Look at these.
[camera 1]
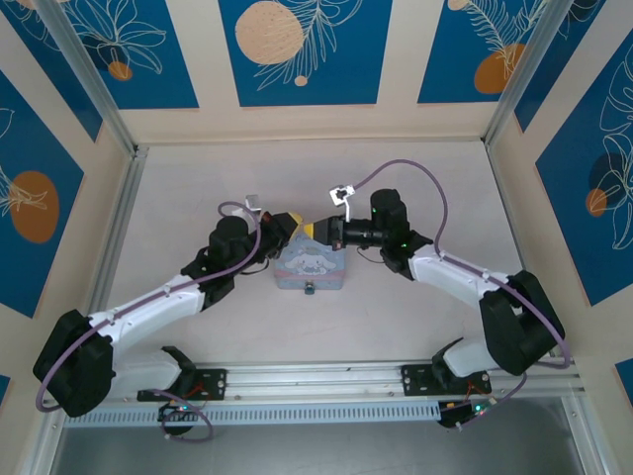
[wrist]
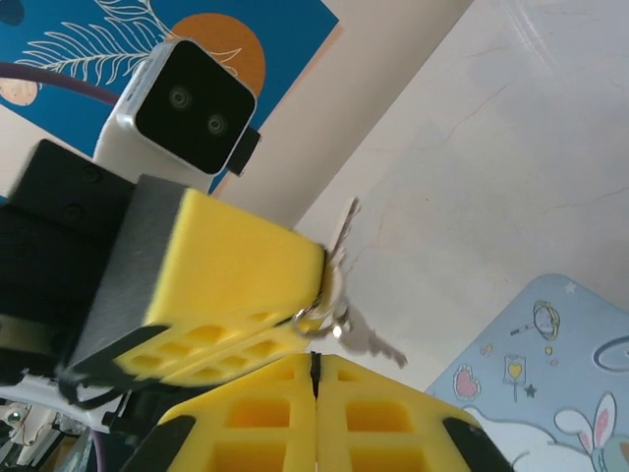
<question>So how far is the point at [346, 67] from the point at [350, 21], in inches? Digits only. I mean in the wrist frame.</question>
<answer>2.8</answer>
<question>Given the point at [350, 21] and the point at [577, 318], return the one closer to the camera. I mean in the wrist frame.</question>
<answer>point at [577, 318]</answer>
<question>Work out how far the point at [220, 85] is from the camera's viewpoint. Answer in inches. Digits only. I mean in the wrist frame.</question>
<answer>6.2</answer>
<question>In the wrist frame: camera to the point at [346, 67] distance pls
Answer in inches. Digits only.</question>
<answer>25.9</answer>
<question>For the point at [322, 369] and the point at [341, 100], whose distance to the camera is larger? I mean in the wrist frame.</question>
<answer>point at [341, 100]</answer>
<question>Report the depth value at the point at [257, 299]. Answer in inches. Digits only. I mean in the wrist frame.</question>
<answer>3.4</answer>
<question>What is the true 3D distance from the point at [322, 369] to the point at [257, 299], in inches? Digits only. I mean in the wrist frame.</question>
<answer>0.8</answer>
